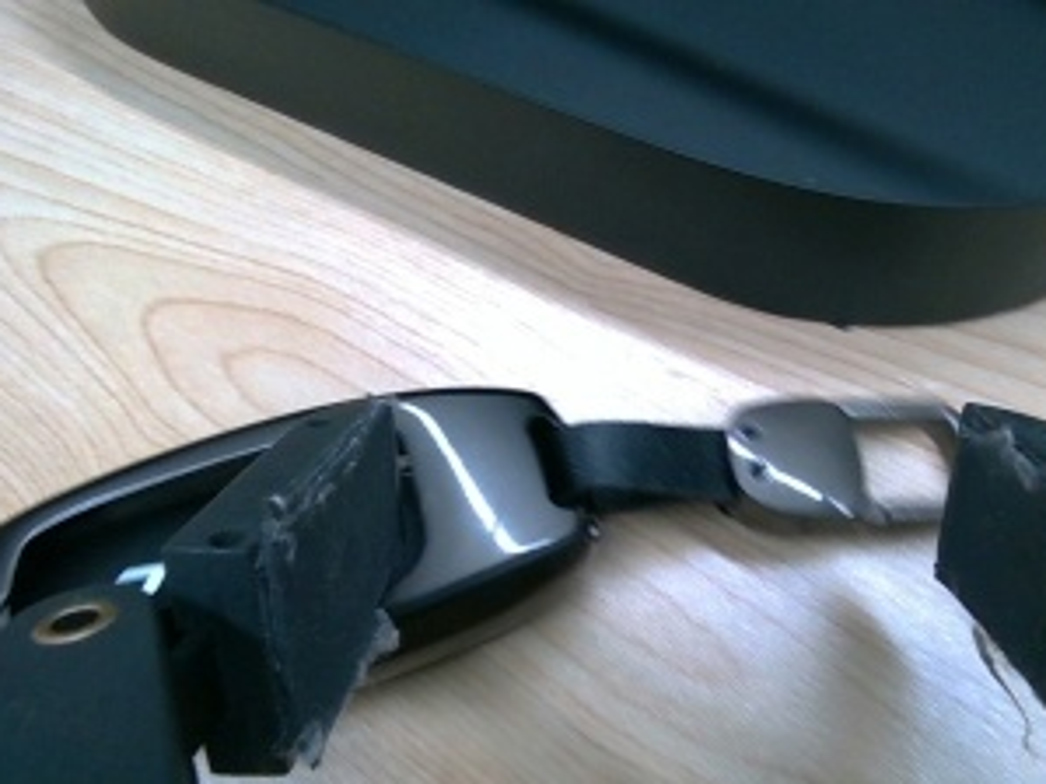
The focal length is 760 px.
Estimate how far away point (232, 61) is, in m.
0.16
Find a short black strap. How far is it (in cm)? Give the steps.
Pixel: (620, 463)
Opposite edges: (547, 467), (729, 467)
Apparent span = 729 − 547 = 182 px
True span ≈ 2.8 cm
Depth = focal length × true span ÷ apparent span = 760 × 2.8 ÷ 182 = 11.7 cm
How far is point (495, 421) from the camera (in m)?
0.11
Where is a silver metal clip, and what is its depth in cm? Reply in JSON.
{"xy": [795, 435], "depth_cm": 11.9}
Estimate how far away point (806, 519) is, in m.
0.12
